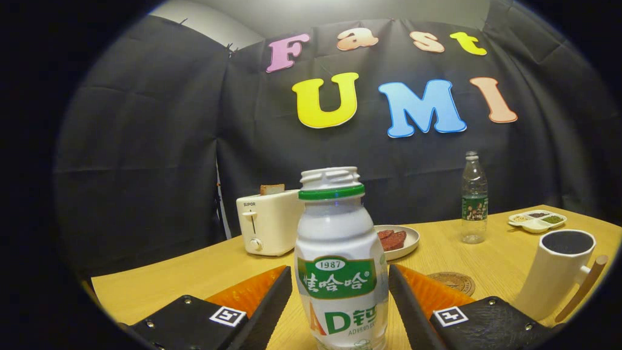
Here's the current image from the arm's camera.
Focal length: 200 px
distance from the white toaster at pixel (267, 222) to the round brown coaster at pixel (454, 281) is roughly 35.3 cm
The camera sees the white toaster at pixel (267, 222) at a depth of 39.3 cm.
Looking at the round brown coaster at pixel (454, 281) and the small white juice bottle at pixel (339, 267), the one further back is the round brown coaster.
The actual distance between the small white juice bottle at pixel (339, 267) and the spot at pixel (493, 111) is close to 98.2 cm.
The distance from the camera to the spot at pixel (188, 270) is 30.2 cm.
